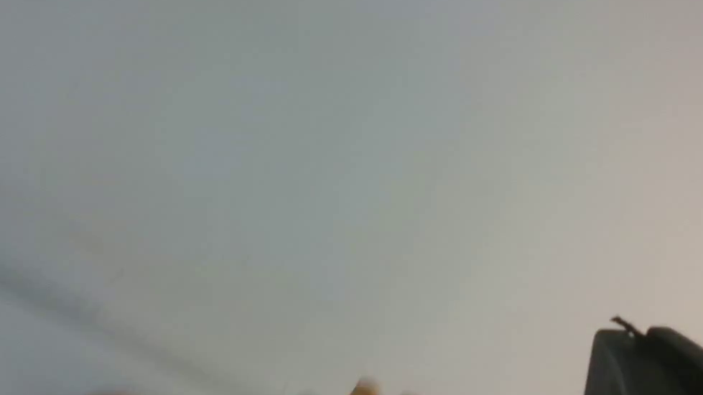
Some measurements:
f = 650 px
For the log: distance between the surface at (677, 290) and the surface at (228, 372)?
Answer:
The straight-line distance between the surface at (677, 290) and the surface at (228, 372) is 0.580 m.
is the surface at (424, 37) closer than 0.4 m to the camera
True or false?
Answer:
False.
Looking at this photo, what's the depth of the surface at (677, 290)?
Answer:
The depth at the surface at (677, 290) is 0.822 m.
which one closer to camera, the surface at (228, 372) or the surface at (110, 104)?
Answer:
From the camera's viewpoint, the closer of the surface at (228, 372) and the surface at (110, 104) is the surface at (110, 104).
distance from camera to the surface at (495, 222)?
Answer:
The image puts the surface at (495, 222) at a depth of 0.754 m.
